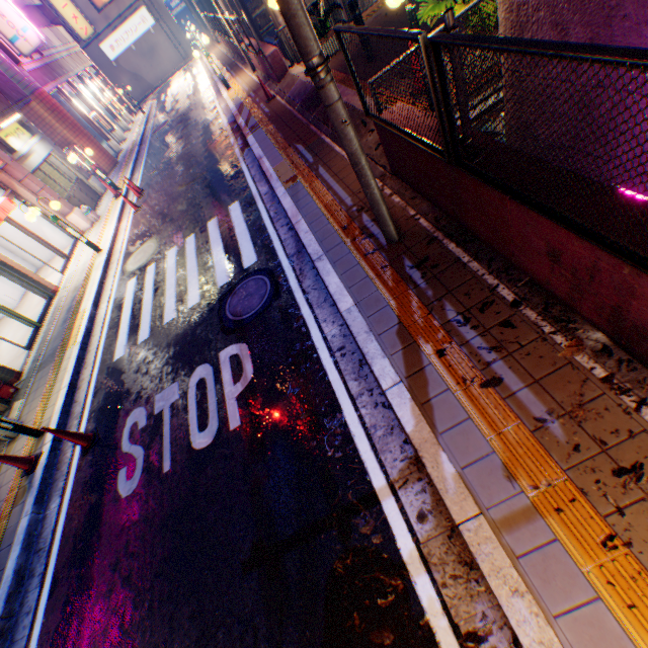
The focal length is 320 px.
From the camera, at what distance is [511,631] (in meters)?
2.35

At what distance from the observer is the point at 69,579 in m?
4.57

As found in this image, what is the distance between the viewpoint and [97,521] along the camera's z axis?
491 cm

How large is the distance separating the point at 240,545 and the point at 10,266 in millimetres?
12151

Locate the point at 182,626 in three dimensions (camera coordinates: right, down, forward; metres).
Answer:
(-1.52, 3.25, 3.49)

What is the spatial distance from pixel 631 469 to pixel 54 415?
921 cm

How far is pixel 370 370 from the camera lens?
13.4ft

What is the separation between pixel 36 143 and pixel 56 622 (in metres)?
18.0

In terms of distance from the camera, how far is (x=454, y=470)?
2.89 metres

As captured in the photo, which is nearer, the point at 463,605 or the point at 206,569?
the point at 463,605

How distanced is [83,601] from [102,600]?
1.26 ft

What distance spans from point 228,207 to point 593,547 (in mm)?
9489

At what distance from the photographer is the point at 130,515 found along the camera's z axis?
4672 mm

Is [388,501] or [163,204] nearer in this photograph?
[388,501]

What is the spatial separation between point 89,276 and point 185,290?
5.69m

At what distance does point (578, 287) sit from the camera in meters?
2.79

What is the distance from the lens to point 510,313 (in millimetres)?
3418

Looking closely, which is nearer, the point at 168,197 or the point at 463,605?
the point at 463,605

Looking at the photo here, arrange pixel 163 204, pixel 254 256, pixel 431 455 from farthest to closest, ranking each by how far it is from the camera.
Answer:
pixel 163 204 → pixel 254 256 → pixel 431 455

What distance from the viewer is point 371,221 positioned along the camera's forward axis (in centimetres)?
536

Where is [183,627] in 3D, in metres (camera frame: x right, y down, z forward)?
(-1.51, 3.26, 3.48)

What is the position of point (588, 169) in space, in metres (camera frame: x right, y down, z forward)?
(3.35, -1.95, 4.10)

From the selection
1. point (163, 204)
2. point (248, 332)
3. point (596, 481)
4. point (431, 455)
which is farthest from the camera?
point (163, 204)
